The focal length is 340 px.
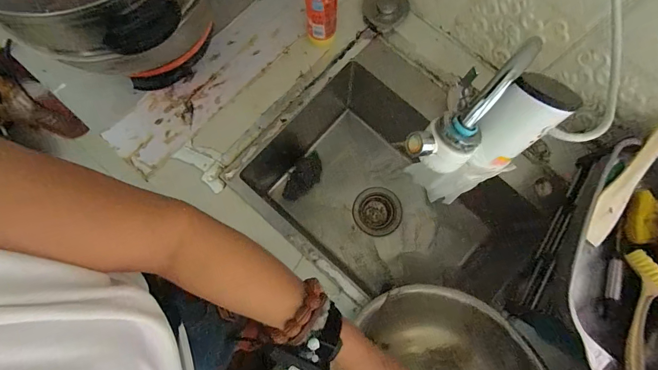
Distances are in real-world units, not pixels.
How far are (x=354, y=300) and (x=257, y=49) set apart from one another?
48.8 cm

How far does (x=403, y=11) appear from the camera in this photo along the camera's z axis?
0.672 meters

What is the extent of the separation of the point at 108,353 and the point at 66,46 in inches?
15.46

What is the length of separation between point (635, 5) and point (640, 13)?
0.013 metres

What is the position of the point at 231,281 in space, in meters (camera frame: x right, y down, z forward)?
(-0.094, 0.093, 0.335)

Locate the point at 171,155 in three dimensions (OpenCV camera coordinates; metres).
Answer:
(-0.281, -0.053, 0.613)

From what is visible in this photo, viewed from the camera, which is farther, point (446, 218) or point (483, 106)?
point (446, 218)

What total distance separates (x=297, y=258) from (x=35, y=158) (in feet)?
1.348

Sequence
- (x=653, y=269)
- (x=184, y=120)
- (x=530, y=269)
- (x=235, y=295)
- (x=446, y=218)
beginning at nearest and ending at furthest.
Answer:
(x=235, y=295) → (x=653, y=269) → (x=530, y=269) → (x=184, y=120) → (x=446, y=218)

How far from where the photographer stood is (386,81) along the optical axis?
2.174ft

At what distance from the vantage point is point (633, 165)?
0.487 m

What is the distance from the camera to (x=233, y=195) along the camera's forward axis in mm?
601

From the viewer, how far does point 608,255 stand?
0.496m

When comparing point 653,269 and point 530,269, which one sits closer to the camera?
point 653,269

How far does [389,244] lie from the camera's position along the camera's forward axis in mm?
788

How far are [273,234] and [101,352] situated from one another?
38.0 cm

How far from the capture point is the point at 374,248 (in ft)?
2.542

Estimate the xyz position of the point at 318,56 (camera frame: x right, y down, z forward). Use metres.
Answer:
(-0.019, -0.243, 0.651)

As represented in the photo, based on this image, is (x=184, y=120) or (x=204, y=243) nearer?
(x=204, y=243)

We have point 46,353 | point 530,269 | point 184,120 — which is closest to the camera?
point 46,353

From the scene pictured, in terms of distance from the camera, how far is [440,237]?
786 mm

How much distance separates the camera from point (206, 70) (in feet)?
2.122

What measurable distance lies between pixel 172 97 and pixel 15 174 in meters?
0.479
